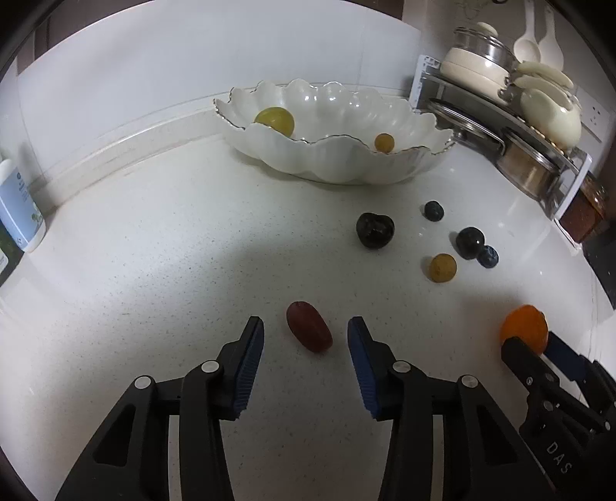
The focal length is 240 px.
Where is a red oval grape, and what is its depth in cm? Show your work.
Position in the image: (309, 326)
Edge pixels: (292, 302), (324, 351)
Span in pixels = sqrt((324 - 292)^2 + (351 - 302)^2) = 59 px
Physical span ≈ 3.3 cm
Distance = focal length * physical span / span in pixels = 240 * 3.3 / 59 = 13.4 cm
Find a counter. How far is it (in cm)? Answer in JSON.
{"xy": [154, 239], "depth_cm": 17.3}
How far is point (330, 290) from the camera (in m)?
0.155
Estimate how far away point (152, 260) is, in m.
0.160
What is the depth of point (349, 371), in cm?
12.2
